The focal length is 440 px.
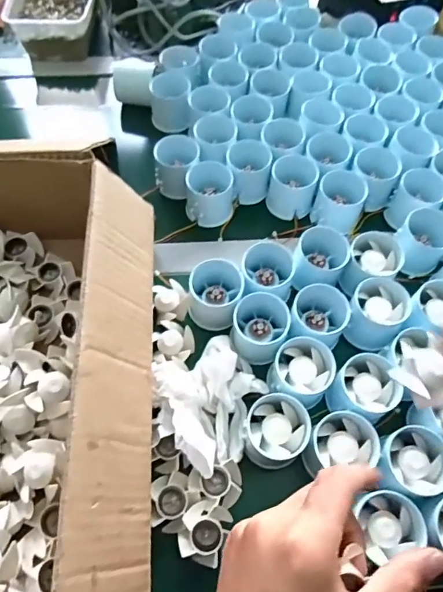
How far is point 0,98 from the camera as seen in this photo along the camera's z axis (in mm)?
886

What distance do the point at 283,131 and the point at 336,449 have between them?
0.37 m

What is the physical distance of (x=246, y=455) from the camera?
0.39m

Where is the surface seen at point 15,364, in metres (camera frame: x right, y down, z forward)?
(-0.178, 0.059, 0.380)

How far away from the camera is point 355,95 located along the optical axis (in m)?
0.57

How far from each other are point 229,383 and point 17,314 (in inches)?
7.71

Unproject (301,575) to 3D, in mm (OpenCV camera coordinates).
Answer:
(37, 129, 205)

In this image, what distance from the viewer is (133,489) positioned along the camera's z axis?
0.31m

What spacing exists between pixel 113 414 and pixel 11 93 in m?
0.81

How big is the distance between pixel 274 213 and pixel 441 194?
0.605 ft

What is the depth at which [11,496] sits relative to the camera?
0.34 metres

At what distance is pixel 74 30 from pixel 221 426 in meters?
0.59

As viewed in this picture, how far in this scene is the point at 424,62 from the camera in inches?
23.47

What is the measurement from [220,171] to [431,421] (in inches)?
13.09

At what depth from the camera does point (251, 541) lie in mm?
228

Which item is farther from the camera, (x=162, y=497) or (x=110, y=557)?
(x=162, y=497)

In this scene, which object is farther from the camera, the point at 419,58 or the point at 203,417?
the point at 419,58

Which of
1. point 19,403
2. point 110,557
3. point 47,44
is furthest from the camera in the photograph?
point 47,44

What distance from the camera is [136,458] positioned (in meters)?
0.32

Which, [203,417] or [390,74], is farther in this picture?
[390,74]

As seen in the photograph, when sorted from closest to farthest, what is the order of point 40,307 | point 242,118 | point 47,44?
point 40,307
point 242,118
point 47,44

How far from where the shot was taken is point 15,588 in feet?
0.98

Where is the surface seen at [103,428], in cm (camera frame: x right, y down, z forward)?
(-8.0, 9.0, 30.0)
